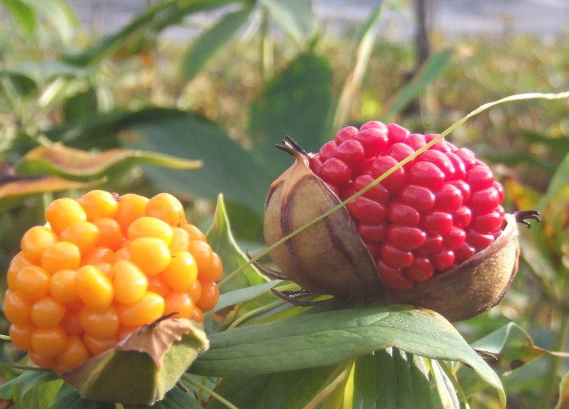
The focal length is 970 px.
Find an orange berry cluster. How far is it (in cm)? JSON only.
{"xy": [104, 275], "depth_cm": 12.8}
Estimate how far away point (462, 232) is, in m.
0.139
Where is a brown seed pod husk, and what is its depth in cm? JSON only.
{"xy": [354, 262], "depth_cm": 13.7}
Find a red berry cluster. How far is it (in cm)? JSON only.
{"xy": [412, 199], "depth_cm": 13.7}
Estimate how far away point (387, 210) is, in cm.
13.8
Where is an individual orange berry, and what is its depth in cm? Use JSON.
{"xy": [141, 310], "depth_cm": 12.7}
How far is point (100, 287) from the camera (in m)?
0.126
